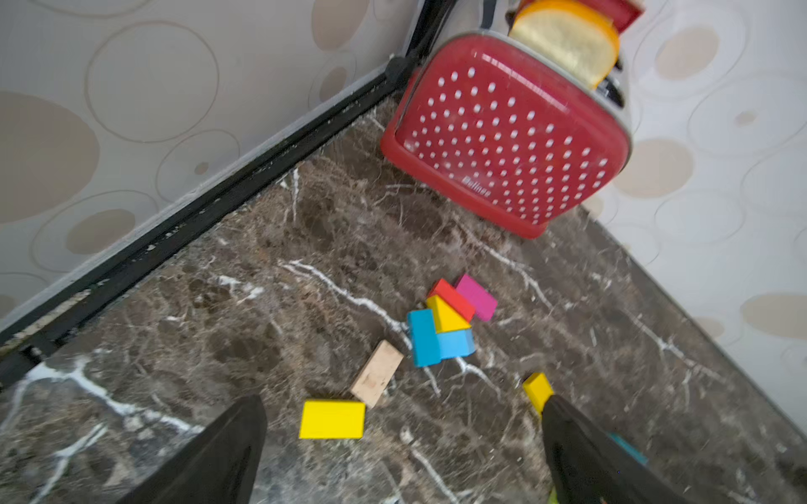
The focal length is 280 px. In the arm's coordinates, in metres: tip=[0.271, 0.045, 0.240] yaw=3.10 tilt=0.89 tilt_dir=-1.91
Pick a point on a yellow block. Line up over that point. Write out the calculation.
Yellow block: at (332, 418)
Spot straight below the gripper: (326, 382)
Offset right in the picture ≈ 0.007 m
Offset up in the picture ≈ -0.031 m
Picture right, in the arm's axes = (cos(yaw), sin(yaw)) = (cos(3.10), sin(3.10)) = (-0.999, 0.042)
Picture up, in the arm's axes = (-sin(yaw), cos(yaw)) = (-0.042, -0.999)
Move = offset right × picture right + offset up × picture up = 0.007 × (-0.999, 0.042) + (-0.031) × (-0.042, -0.999) = (-0.006, 0.031) m
New position = tip + move = (0.271, 0.045) + (-0.006, 0.031) = (0.265, 0.076) m
Length of the move = √((-0.006)² + 0.031²) = 0.032 m
Lined up already (within 0.02 m)? 0.032 ≥ 0.02, so no
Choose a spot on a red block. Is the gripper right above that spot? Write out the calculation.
Red block: at (441, 289)
Spot straight below the gripper: (326, 382)
Offset right in the picture ≈ 0.133 m
Offset up in the picture ≈ 0.101 m
Picture right, in the arm's axes = (cos(yaw), sin(yaw)) = (cos(3.10), sin(3.10)) = (-0.999, 0.042)
Picture up, in the arm's axes = (-sin(yaw), cos(yaw)) = (-0.042, -0.999)
Move = offset right × picture right + offset up × picture up = 0.133 × (-0.999, 0.042) + 0.101 × (-0.042, -0.999) = (-0.137, -0.095) m
New position = tip + move = (0.271, 0.045) + (-0.137, -0.095) = (0.134, -0.050) m
Length of the move = √((-0.137)² + (-0.095)²) = 0.167 m
Lined up (within 0.02 m)? 0.167 ≥ 0.02, so no
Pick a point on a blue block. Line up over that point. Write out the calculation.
Blue block: at (421, 319)
Spot straight below the gripper: (326, 382)
Offset right in the picture ≈ 0.105 m
Offset up in the picture ≈ 0.064 m
Picture right, in the arm's axes = (cos(yaw), sin(yaw)) = (cos(3.10), sin(3.10)) = (-0.999, 0.042)
Picture up, in the arm's axes = (-sin(yaw), cos(yaw)) = (-0.042, -0.999)
Move = offset right × picture right + offset up × picture up = 0.105 × (-0.999, 0.042) + 0.064 × (-0.042, -0.999) = (-0.108, -0.060) m
New position = tip + move = (0.271, 0.045) + (-0.108, -0.060) = (0.163, -0.015) m
Length of the move = √((-0.108)² + (-0.060)²) = 0.124 m
Lined up already (within 0.02 m)? 0.124 ≥ 0.02, so no
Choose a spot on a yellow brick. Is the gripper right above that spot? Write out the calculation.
Yellow brick: at (539, 391)
Spot straight below the gripper: (326, 382)
Offset right in the picture ≈ 0.270 m
Offset up in the picture ≈ -0.014 m
Picture right, in the arm's axes = (cos(yaw), sin(yaw)) = (cos(3.10), sin(3.10)) = (-0.999, 0.042)
Picture up, in the arm's axes = (-sin(yaw), cos(yaw)) = (-0.042, -0.999)
Move = offset right × picture right + offset up × picture up = 0.270 × (-0.999, 0.042) + (-0.014) × (-0.042, -0.999) = (-0.269, 0.025) m
New position = tip + move = (0.271, 0.045) + (-0.269, 0.025) = (0.002, 0.070) m
Length of the move = √((-0.269)² + 0.025²) = 0.270 m
Lined up (within 0.02 m)? 0.270 ≥ 0.02, so no
